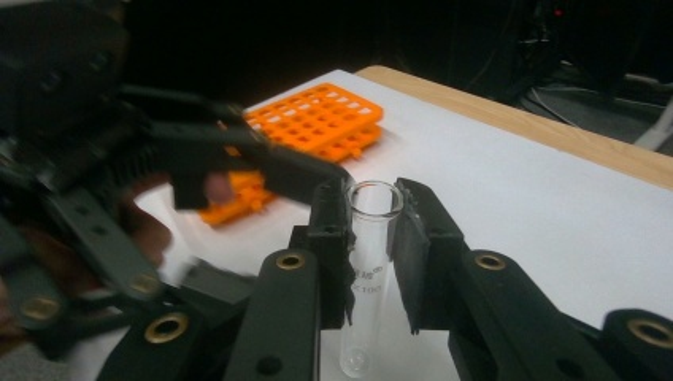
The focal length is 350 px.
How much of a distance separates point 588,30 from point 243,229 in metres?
1.96

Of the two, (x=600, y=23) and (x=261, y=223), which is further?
(x=600, y=23)

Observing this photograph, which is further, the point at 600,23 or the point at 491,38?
the point at 600,23

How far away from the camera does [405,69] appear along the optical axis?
1604mm

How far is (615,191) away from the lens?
1.106 ft

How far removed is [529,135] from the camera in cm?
45.0

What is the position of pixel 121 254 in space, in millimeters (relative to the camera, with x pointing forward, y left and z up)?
(104, 65, -19)

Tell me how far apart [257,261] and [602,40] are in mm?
1829

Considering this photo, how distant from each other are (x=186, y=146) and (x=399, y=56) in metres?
1.59

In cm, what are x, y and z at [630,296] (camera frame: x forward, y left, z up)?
(25.6, -22.2, -7.9)

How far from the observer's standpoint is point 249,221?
14.01 inches

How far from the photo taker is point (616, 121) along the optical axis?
1.47 metres

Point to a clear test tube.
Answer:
[367,270]

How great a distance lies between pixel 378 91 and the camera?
55.5 centimetres

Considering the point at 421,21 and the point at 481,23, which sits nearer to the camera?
the point at 481,23

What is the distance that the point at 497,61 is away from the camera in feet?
4.74

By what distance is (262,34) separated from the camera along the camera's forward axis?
1198mm

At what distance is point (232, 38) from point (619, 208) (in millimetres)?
1131
